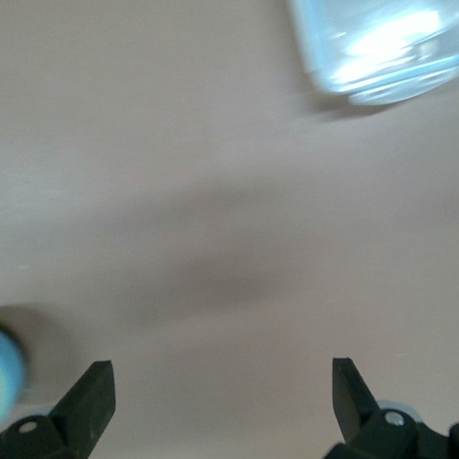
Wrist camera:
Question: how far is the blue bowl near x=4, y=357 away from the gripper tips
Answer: 374 millimetres

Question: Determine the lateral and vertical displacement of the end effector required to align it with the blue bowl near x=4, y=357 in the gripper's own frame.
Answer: left 263 millimetres, down 111 millimetres

